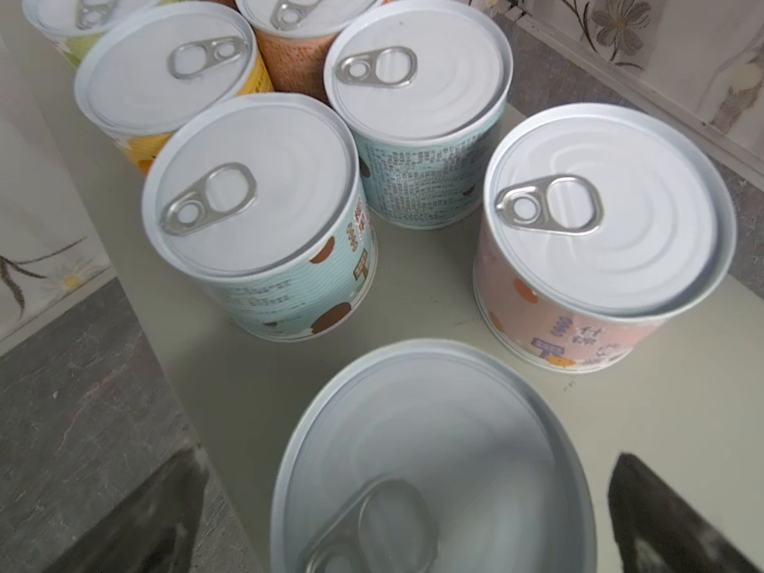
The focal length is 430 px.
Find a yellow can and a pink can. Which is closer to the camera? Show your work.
Yellow can: pixel (179, 58), depth ≈ 18.8 cm
Pink can: pixel (607, 226), depth ≈ 13.5 cm
Compare the depths: 13.5 < 18.8
Closer to the camera: pink can
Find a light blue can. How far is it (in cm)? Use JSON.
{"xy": [418, 63], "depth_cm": 17.5}
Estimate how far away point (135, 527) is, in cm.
7.2
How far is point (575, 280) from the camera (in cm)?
12.7
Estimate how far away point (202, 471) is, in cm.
9.6
